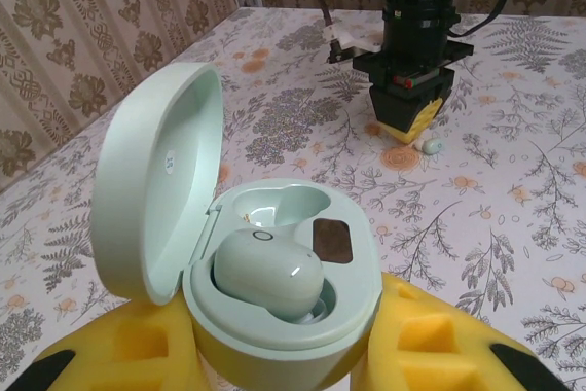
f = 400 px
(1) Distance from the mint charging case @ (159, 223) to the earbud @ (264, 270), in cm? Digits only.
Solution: 2.9
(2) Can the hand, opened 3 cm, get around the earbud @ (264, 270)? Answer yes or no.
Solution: Yes
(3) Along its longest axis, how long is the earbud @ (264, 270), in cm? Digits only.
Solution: 2.2
